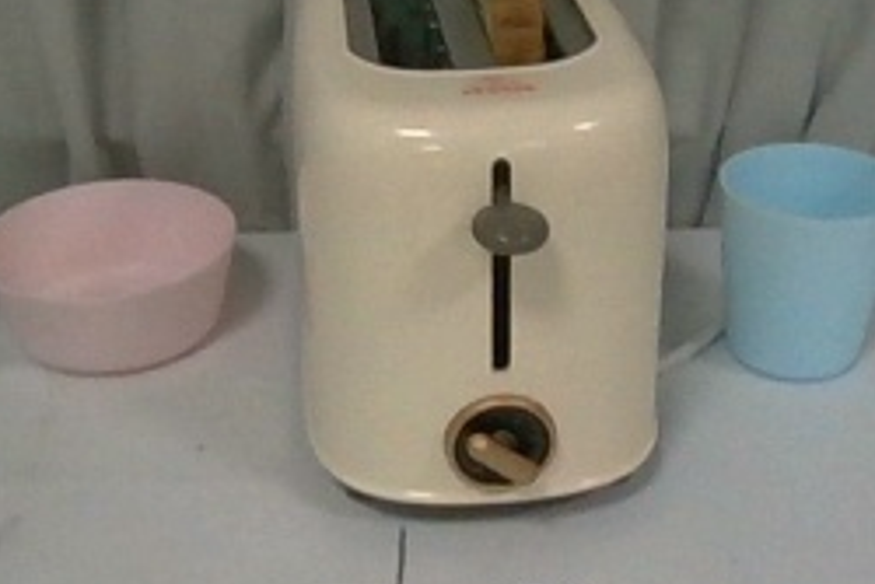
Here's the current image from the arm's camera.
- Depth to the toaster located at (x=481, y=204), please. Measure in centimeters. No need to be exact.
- That's 45 centimeters.
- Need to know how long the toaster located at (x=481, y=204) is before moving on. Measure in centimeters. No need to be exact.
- 18 centimeters or so.
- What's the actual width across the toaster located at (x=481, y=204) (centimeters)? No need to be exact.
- Something like 12 centimeters.
